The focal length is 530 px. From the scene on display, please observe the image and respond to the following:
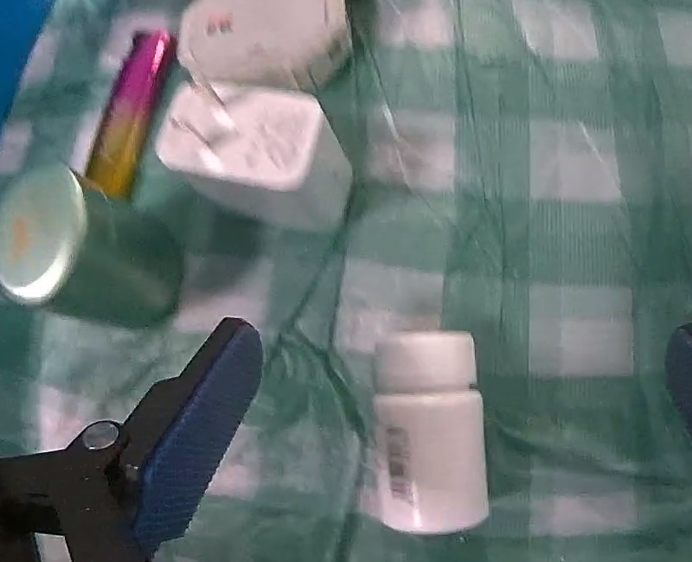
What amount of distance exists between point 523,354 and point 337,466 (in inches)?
2.82

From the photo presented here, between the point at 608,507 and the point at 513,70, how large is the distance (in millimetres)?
162

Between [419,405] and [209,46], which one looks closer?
[419,405]

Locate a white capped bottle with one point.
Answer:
[432,427]

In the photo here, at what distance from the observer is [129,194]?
201 mm

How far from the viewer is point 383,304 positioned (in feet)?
0.580

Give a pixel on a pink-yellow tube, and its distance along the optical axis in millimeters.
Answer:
(130, 111), 199 millimeters

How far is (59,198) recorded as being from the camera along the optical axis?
13.5 cm

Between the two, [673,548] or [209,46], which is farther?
[209,46]

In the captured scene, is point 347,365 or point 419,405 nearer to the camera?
point 419,405

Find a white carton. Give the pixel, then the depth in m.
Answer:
[267, 28], 0.180 m

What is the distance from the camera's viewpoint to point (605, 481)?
0.153 m

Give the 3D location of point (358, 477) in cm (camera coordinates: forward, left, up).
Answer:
(16.9, -0.2, -6.5)

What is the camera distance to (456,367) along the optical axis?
0.147 meters

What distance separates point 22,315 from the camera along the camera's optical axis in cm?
20.4

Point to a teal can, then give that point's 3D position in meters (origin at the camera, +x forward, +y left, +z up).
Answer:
[78, 246], at (0.134, 0.074, 0.006)

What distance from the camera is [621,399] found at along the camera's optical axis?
0.513 feet

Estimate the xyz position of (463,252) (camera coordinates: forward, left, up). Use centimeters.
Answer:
(17.4, -3.9, 0.9)

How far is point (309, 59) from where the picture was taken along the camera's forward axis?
0.177 metres

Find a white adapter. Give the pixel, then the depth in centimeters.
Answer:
(253, 150), 14.1 centimeters

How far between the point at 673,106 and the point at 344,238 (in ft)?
0.439

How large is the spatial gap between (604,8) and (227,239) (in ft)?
0.577
